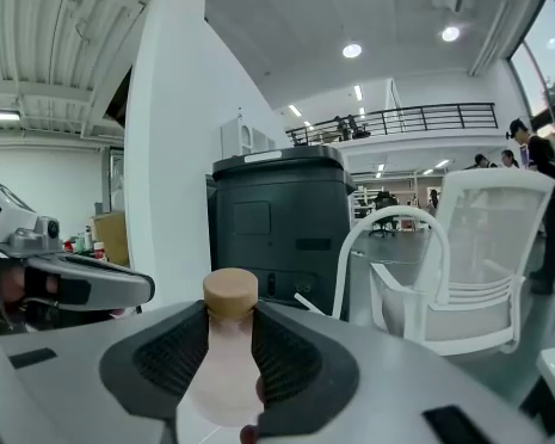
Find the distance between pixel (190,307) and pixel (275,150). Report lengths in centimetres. 55.4 cm
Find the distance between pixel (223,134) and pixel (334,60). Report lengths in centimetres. 437.9 cm
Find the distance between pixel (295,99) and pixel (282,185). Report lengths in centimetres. 576.1 cm
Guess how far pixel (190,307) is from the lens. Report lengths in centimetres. 9.1 cm
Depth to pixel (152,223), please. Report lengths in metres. 0.460 m
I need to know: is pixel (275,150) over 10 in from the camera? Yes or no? yes
